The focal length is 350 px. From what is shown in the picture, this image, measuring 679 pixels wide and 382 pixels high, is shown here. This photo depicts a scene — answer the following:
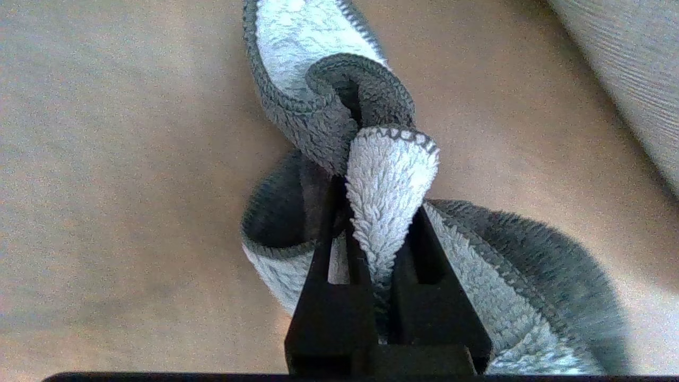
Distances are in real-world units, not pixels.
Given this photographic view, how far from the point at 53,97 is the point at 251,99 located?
7.2 centimetres

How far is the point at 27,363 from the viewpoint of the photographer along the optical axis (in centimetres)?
13.0

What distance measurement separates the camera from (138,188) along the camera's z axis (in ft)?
0.451

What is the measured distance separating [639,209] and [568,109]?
92mm

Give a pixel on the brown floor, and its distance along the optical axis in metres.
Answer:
(132, 185), 0.137 metres

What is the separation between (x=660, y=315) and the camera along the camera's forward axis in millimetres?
247

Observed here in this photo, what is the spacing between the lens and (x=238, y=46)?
14.6 cm

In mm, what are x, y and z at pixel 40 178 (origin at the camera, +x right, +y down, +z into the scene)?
(-111, -7, 126)

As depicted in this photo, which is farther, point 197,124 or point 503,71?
point 503,71

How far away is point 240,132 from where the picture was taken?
150 mm

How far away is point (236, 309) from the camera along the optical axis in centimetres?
16.1

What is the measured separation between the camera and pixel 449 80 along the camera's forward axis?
18.0cm

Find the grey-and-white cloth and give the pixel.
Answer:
(390, 180)

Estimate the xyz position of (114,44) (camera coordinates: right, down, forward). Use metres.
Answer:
(-0.087, -0.058, 0.131)

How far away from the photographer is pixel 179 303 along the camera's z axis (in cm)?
15.0

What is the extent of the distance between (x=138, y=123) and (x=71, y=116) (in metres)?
0.022

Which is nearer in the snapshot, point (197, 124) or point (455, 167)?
point (197, 124)

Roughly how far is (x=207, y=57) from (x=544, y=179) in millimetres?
196
